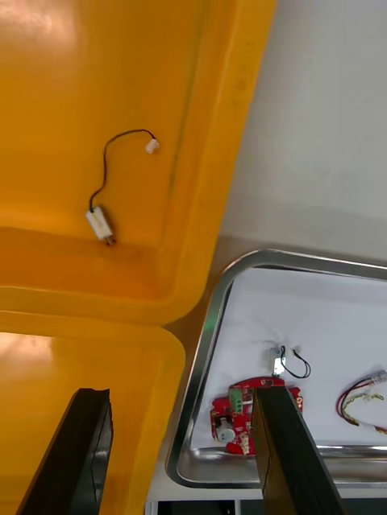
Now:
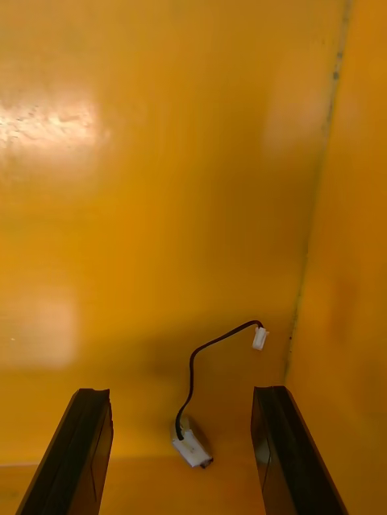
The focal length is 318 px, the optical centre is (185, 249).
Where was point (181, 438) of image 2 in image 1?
[92, 211]
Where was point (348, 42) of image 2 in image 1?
out of view
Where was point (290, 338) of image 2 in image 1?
[176, 156]
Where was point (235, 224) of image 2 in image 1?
[142, 57]
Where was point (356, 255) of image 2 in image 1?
[205, 73]
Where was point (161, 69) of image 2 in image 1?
out of view
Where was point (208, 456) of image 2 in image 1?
[111, 233]
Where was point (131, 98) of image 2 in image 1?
out of view
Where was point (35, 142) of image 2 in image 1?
out of view
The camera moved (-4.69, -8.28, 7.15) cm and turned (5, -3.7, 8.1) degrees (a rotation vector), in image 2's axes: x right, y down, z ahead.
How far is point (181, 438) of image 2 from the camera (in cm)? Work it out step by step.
Match in image 1: (92, 211)
Lens distortion: small
Corrected for the turn = (92, 211) rotated by (-5, 3.7, -8.1) degrees = (112, 251)
Parallax in y = 251 - 438 = -187 px
Pixels from centre = 251 - 249 = 2 px
Depth = (focal length * move down - pixels from centre * move ahead) / parallax = (318 * (-8.28) - 2 * 7.15) / (-187) = (-2633.04 - 14.3) / (-187) = -2647.34 / (-187) = 14.2 cm
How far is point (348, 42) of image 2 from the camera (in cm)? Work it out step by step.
Match in image 1: out of view, so can't triangulate
Estimated depth ~ 10.8 cm
